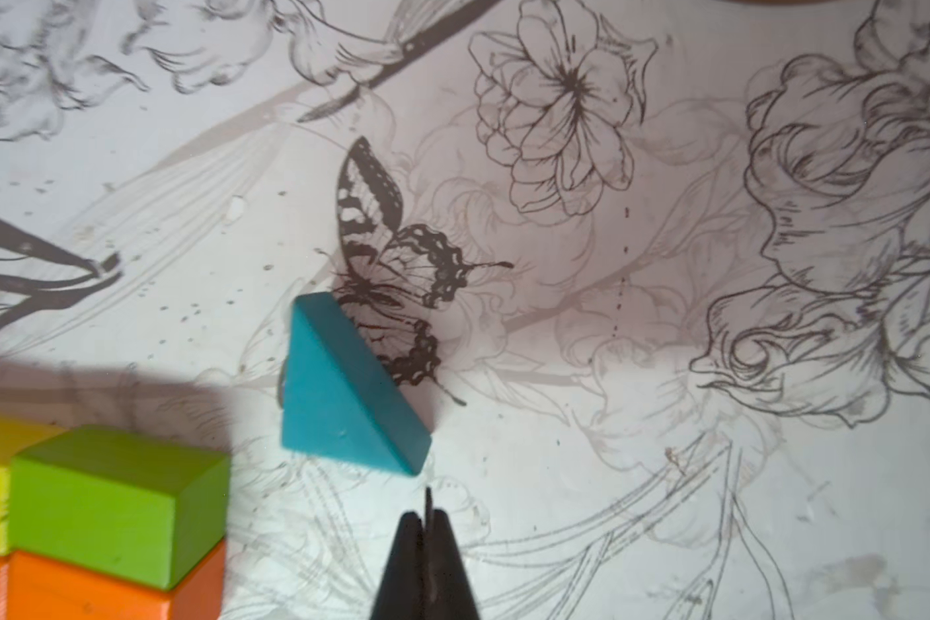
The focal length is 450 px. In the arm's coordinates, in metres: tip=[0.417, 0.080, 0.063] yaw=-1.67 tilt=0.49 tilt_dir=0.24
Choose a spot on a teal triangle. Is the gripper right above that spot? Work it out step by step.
Teal triangle: pixel (351, 420)
Where the gripper would land: (454, 443)
Error right in the image ~ -0.025 m
Error up in the image ~ 0.015 m
Image right, in the arm's axes = (cos(yaw), sin(yaw)) = (cos(-1.67), sin(-1.67)) = (-0.099, -0.995)
Image up, in the arm's axes = (-sin(yaw), cos(yaw)) = (0.995, -0.099)
Move = error right * image right + error up * image up = -0.025 * (-0.099, -0.995) + 0.015 * (0.995, -0.099) = (0.017, 0.023) m
Target = tip + move = (0.417, 0.080) + (0.017, 0.023) = (0.434, 0.103) m
Length of the move = sqrt(0.017**2 + 0.023**2) = 0.029 m
Lined up (within 0.02 m)? 0.029 >= 0.02, so no
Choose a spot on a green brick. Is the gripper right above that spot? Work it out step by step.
Green brick: pixel (117, 500)
Where the gripper would land: (454, 443)
Error right in the image ~ -0.101 m
Error up in the image ~ -0.013 m
Image right, in the arm's axes = (cos(yaw), sin(yaw)) = (cos(-1.67), sin(-1.67)) = (-0.099, -0.995)
Image up, in the arm's axes = (-sin(yaw), cos(yaw)) = (0.995, -0.099)
Move = error right * image right + error up * image up = -0.101 * (-0.099, -0.995) + (-0.013) * (0.995, -0.099) = (-0.003, 0.102) m
Target = tip + move = (0.417, 0.080) + (-0.003, 0.102) = (0.414, 0.182) m
Length of the move = sqrt((-0.003)**2 + 0.102**2) = 0.102 m
Lined up (within 0.02 m)? 0.102 >= 0.02, so no
